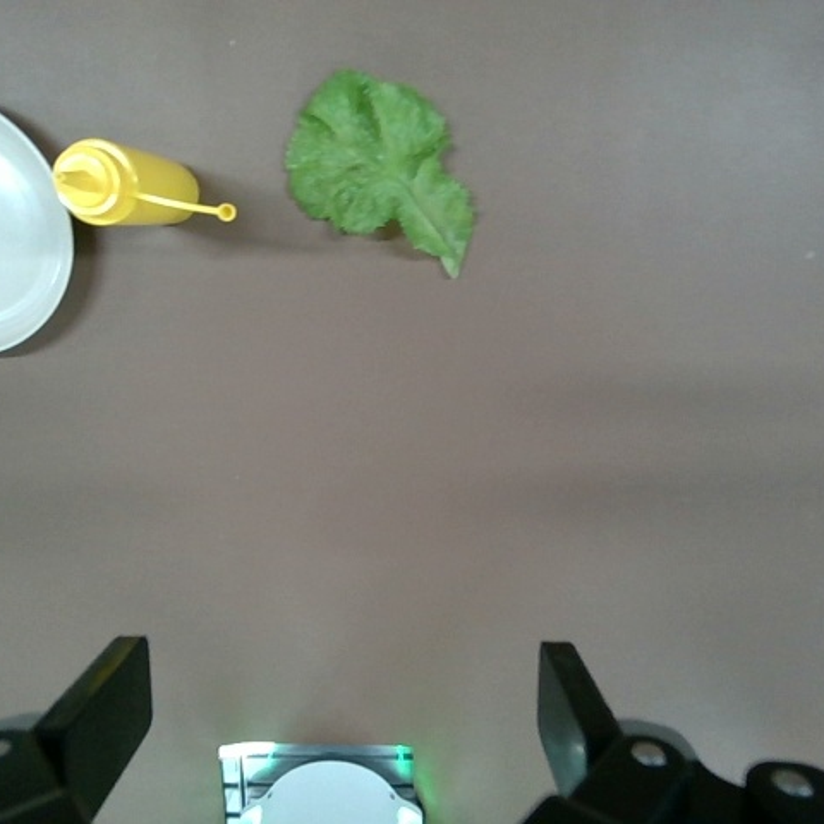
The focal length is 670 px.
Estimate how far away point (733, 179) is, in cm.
51.6
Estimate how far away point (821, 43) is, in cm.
48.9
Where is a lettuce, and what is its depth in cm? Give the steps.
Pixel: (368, 145)
Opposite edges: (298, 127), (471, 199)
Size in pixels = sqrt((471 - 298)**2 + (199 - 127)**2) = 187 px
True size ~ 14.2 cm
Distance = focal length * true size / size in pixels = 670 * 14.2 / 187 = 50.9 cm
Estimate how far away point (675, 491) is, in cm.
59.3
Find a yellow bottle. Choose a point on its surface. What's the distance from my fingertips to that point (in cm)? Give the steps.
Where the fingertips would meet: pixel (349, 656), depth ~ 16.4 cm
Yellow bottle: pixel (112, 184), depth ~ 37.4 cm
Ahead = object depth - fingertip depth = 37.4 - 16.4 = 21.0 cm
Right of the fingertips ~ -14.8 cm
Down from the fingertips ~ -19.0 cm
Straight-line distance = sqrt(ahead**2 + right**2 + down**2) = sqrt(21.0**2 + (-14.8)**2 + (-19.0)**2) = 32.0 cm
